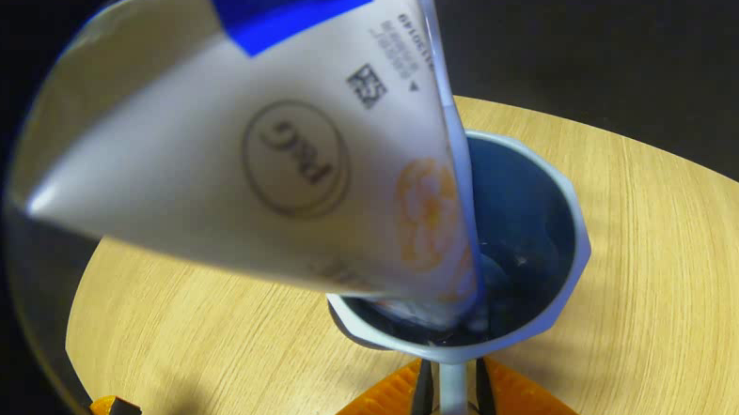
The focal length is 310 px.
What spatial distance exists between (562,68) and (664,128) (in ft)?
0.48

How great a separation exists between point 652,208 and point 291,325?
0.35 m

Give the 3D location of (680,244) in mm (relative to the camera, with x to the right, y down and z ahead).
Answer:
(279, 32, 163)

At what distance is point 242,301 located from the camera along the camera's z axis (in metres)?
0.23

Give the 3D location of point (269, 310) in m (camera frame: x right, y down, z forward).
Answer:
(-0.085, 0.089, 0.222)

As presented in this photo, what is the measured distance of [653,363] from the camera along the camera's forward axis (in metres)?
0.11

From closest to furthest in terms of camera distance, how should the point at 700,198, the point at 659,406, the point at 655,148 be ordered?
1. the point at 659,406
2. the point at 700,198
3. the point at 655,148

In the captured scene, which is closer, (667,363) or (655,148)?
(667,363)

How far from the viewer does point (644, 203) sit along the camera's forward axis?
0.676 ft

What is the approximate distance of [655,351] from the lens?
0.380ft

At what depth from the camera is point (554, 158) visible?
0.27 m

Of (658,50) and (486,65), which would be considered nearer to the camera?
(658,50)

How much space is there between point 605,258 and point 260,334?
0.936ft

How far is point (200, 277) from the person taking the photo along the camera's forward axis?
0.862ft

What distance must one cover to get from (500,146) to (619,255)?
19.1cm

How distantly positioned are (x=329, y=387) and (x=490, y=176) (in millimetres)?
179

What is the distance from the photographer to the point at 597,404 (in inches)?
4.35

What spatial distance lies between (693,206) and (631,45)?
21.1 cm

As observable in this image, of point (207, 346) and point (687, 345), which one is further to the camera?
point (207, 346)

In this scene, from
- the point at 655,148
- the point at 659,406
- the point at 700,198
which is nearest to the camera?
the point at 659,406

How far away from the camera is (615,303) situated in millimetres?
155

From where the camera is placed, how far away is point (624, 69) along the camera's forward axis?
18.6 cm

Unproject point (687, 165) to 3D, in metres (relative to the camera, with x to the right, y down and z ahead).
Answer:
(0.393, -0.078, 0.218)
